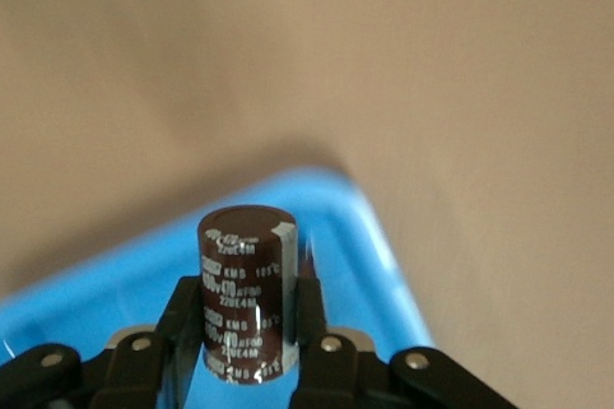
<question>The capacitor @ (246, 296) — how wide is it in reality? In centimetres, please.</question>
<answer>2.7</answer>
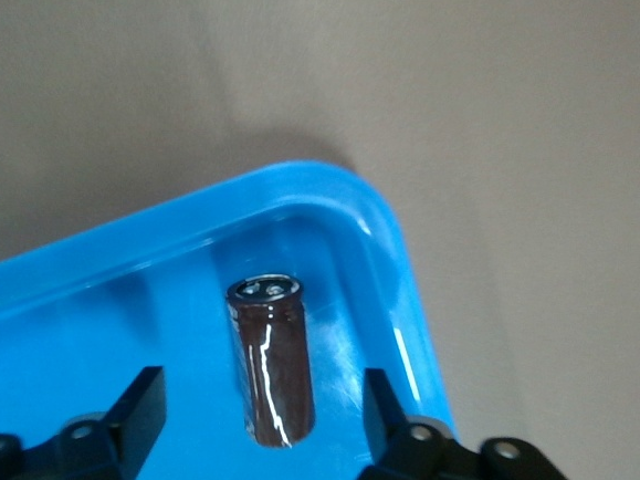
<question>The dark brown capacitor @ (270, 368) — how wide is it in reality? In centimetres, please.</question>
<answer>2.4</answer>
